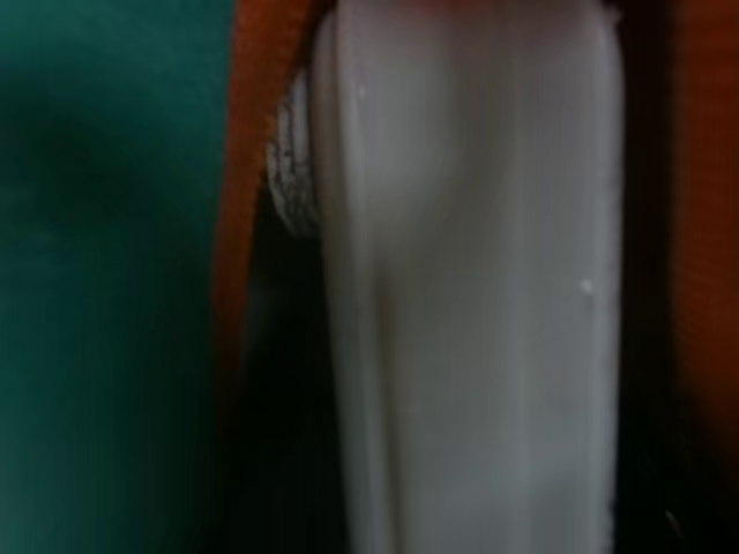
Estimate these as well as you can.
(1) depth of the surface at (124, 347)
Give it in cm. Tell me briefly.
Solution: 5.9 cm or so.
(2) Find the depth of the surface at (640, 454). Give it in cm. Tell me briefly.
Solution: 6.3 cm from the camera.
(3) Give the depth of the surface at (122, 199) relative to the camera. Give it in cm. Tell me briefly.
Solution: Somewhere near 5.8 cm.
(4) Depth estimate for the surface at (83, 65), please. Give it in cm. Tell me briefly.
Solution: 5.2 cm.
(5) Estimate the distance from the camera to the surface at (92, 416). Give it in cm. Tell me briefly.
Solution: Roughly 5.9 cm.
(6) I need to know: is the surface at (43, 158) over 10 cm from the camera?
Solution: no
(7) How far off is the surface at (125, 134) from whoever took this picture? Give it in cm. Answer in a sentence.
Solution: I'd estimate 5.9 cm.
